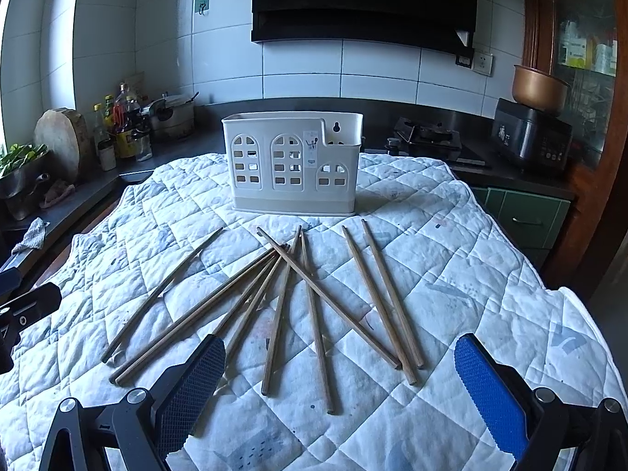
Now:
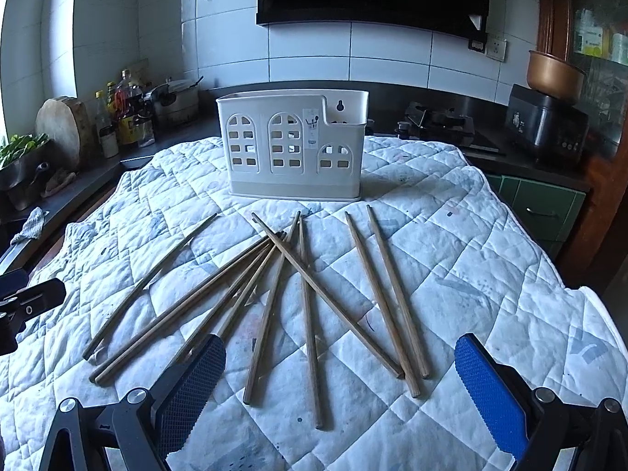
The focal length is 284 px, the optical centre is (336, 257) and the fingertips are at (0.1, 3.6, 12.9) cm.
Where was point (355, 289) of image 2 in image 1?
[355, 294]
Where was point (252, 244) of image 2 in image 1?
[259, 256]
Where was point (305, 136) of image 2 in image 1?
[305, 156]
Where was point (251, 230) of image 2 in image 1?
[256, 243]
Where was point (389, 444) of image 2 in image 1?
[392, 424]
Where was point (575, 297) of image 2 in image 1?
[555, 296]
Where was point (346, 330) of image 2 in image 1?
[348, 329]
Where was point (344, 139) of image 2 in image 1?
[341, 158]
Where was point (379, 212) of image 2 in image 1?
[373, 225]
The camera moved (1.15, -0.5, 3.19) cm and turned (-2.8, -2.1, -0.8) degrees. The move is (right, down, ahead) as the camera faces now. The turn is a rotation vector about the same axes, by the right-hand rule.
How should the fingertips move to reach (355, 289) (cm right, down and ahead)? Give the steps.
Same point in image 1: (355, 294)
Lens distortion: too large to triangulate
Estimated depth ≈ 25.5 cm
Right of the camera = (x - centre x) · depth / focal length = (355 - 336) · 25.5 / 284 = 1.7 cm
Down from the camera = (y - centre y) · depth / focal length = (289 - 257) · 25.5 / 284 = 2.9 cm
From the fingertips = (right, down, depth) - fingertips = (1.7, 2.9, 25.5) - (0.1, 3.6, 12.9) = (1.6, -0.7, 12.6) cm
Between the fingers? no
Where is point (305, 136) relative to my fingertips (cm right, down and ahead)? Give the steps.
Same point in image 1: (305, 156)
Lens distortion: small
Without the rotation = (305, 156) rotated by (2.8, 2.1, 0.8) degrees = (317, 140)
Disparity in x = 317 - 305 = 12 px
Pixels from centre = 317 - 336 = -19 px
Depth = (focal length · move right - pixels from centre · move ahead) / disparity = (284 · 1.15 - (-19) · 3.19) / 12 = (326.6 - (-60.61)) / 12 = 387.21 / 12 = 32.3 cm
Right of the camera ≈ -3.9 cm
Down from the camera ≈ -14.7 cm
From the fingertips = (right, down, depth) - fingertips = (-3.9, -14.7, 32.3) - (0.1, 3.6, 12.9) = (-4.0, -18.3, 19.4) cm
Between the fingers? no
